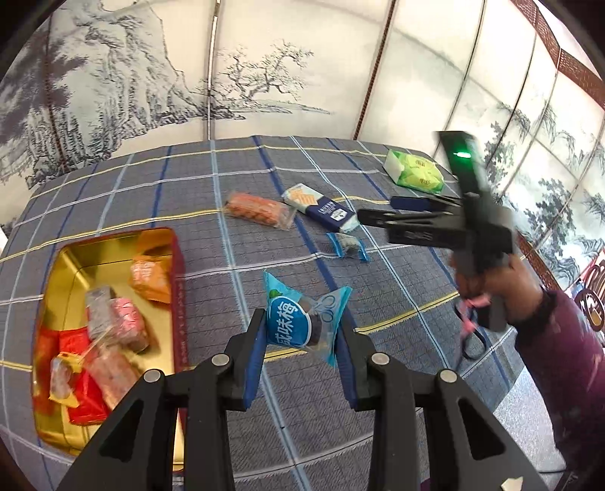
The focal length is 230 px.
Seen from the camera, the spot at 244,121 lies at a depth of 597 mm.
Seen from the camera, the spot at 380,291 lies at a depth of 283 mm.
Seen from the camera, the spot at 246,237 lies at a depth of 305 mm.
Seen from the camera, the spot at 168,200 lies at a depth of 327 mm.
Seen from the camera, the spot at 446,223 lies at a depth of 169 mm.
Seen from the camera, the spot at 129,286 lies at a depth of 222 mm.
